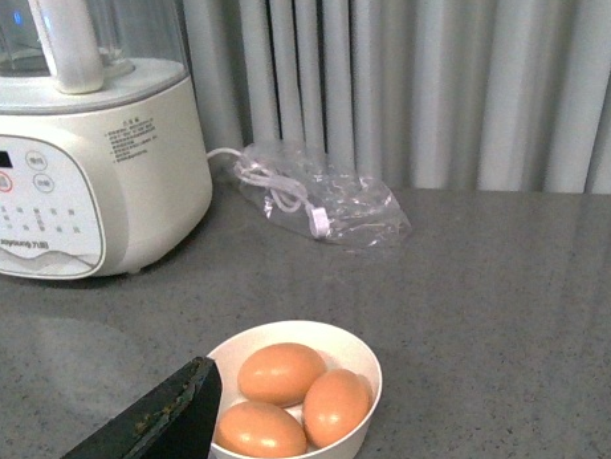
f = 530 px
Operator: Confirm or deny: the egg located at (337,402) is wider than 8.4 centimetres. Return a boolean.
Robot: false
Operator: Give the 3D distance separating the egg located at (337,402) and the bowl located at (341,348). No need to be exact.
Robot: approximately 6 centimetres
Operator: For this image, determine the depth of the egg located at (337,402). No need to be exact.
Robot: approximately 31 centimetres
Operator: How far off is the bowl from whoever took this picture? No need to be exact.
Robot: approximately 37 centimetres
